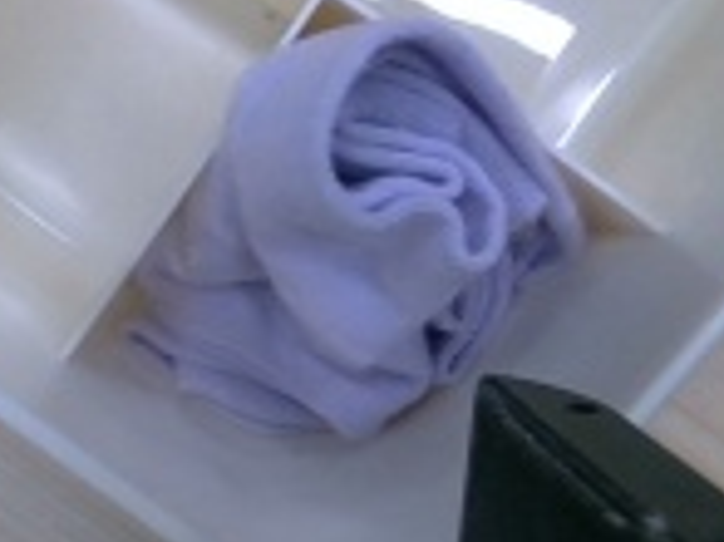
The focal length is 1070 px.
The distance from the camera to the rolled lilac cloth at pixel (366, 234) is 13.9cm.
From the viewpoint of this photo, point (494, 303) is 18.4cm away.
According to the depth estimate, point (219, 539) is 13.2cm from the camera.
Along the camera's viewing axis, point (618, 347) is 14.7cm out.
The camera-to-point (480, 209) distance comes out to 14.5cm.
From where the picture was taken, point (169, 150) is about 19.8cm away.
